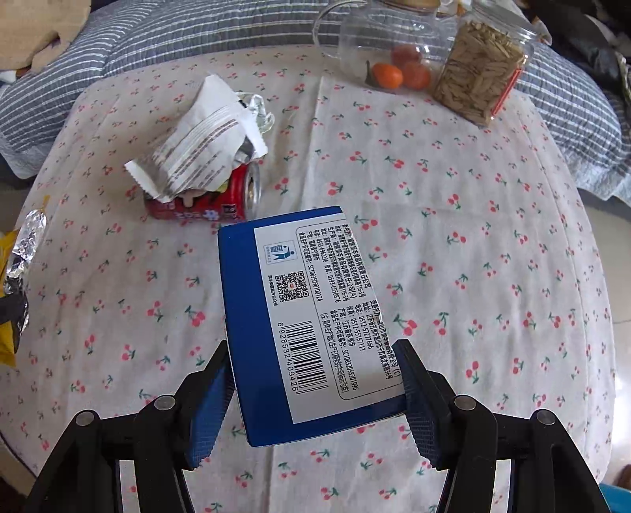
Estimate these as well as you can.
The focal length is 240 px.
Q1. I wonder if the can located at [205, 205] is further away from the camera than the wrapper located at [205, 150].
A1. Yes

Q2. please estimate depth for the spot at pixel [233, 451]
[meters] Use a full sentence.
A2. The spot at pixel [233, 451] sits 0.147m from the camera.

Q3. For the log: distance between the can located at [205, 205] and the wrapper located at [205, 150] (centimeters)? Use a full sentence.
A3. A straight line from the can located at [205, 205] to the wrapper located at [205, 150] would be 4.3cm long.

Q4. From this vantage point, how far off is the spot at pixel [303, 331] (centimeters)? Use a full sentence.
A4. The estimated depth of the spot at pixel [303, 331] from the camera is 10.0cm.

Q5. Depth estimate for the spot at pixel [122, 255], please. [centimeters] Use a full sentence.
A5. The distance from the camera to the spot at pixel [122, 255] is 19.8cm.

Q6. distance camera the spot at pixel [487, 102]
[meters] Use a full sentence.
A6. The spot at pixel [487, 102] sits 0.240m from the camera.

